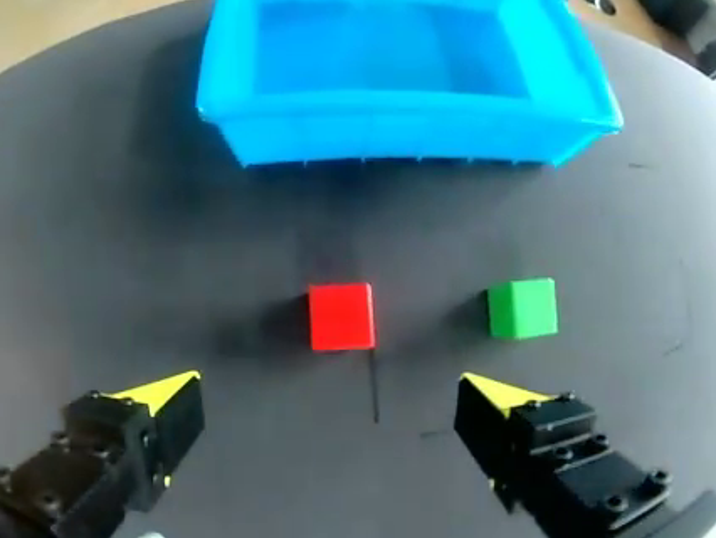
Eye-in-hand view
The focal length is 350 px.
What's the minimum gripper opening that fits around the red cube at 343,318? [mm] A rough figure will do. Tell me briefly. The width of the red cube at 343,318 is 31 millimeters.
How far is the box at 397,135 located from the red cube at 343,318? [mm] A rough figure will do. Tell me briefly. Straight-line distance, the box at 397,135 to the red cube at 343,318: 97 millimeters.
How far does the red cube at 343,318 lie from the point of view of this shot? [mm] A rough figure will do. Tell me briefly. The camera sees the red cube at 343,318 at a depth of 164 millimeters.
How far is the green cube at 523,308 from where the picture was taken? [mm] A rough figure will do. Tell me briefly. The estimated depth of the green cube at 523,308 from the camera is 162 millimeters.
